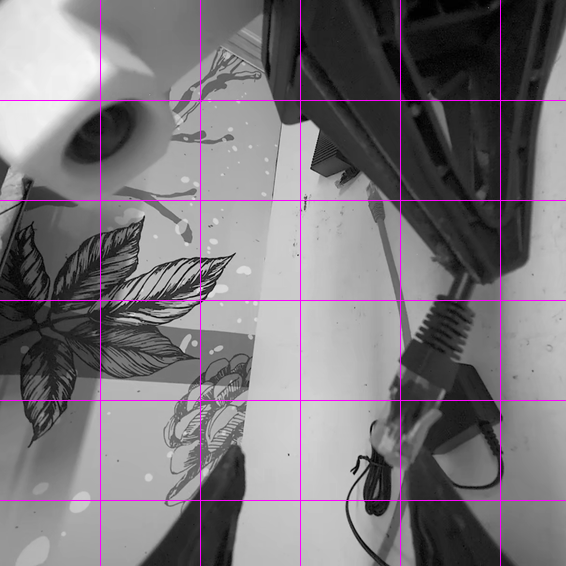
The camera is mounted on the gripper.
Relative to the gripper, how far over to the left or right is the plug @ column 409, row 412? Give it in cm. 2.4 centimetres right.
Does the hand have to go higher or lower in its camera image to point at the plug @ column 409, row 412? It's up.
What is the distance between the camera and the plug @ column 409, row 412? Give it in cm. Its depth is about 8.2 centimetres.
